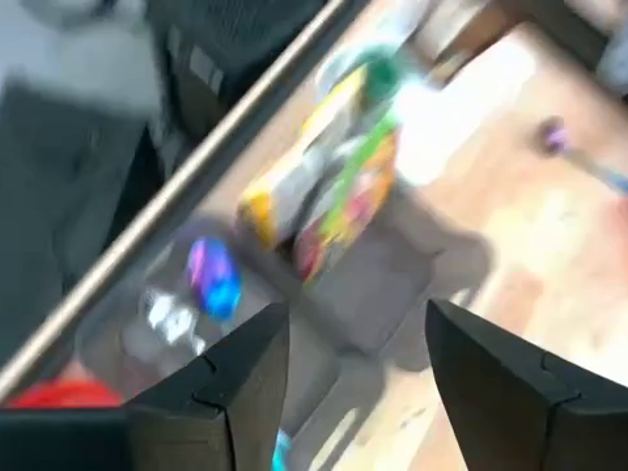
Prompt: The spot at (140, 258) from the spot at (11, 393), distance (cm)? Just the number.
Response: 13.6

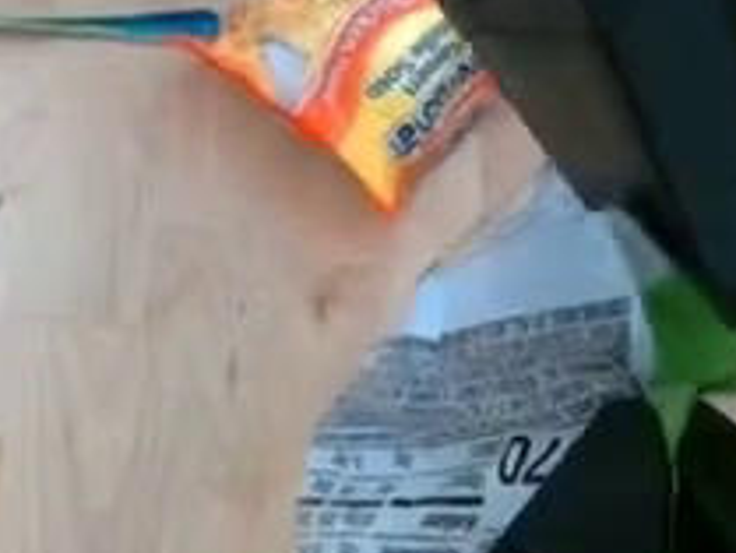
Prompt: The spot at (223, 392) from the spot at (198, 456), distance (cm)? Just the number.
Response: 2.6

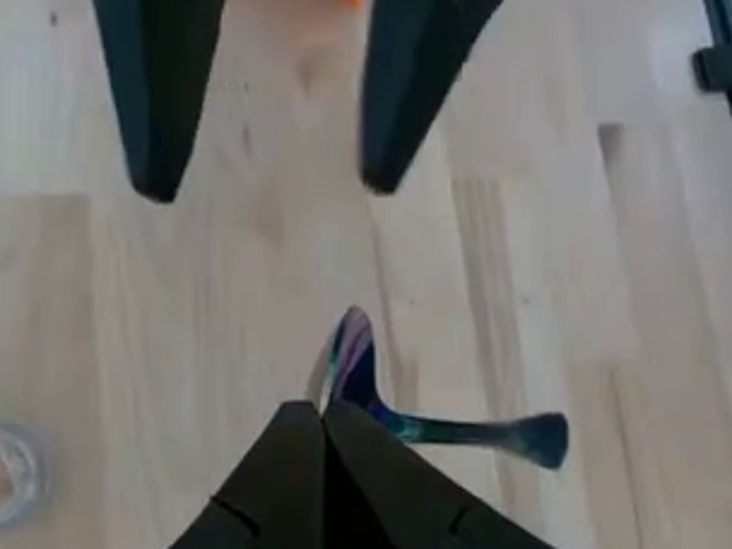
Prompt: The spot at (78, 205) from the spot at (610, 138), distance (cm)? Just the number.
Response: 29.3

